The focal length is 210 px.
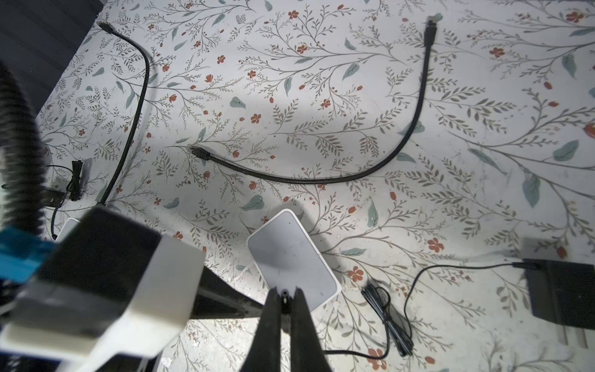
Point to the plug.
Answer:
(284, 294)

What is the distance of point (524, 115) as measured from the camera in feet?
0.789

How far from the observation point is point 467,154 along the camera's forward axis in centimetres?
24.3

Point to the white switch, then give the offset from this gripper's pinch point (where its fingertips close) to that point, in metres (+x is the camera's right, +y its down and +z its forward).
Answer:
(293, 257), offset (0.008, 0.030, 0.140)

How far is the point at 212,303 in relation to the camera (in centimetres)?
18.2

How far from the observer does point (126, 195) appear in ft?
1.118

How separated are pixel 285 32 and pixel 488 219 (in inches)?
14.86

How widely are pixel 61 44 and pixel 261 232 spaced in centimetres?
70.3

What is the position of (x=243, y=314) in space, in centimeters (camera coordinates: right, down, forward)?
(-3.7, 10.8, 18.0)

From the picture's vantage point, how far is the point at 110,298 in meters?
0.062

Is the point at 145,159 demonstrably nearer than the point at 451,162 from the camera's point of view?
No

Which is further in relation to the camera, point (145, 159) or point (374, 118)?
point (145, 159)

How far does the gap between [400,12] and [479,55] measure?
0.125 metres

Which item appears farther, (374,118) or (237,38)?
(237,38)

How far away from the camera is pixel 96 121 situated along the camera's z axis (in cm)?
40.5

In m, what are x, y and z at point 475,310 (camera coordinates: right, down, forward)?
(0.186, 0.119, 0.204)

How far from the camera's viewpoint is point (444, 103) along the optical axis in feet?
0.870

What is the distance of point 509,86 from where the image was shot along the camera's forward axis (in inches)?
9.95

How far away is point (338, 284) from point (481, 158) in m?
0.212
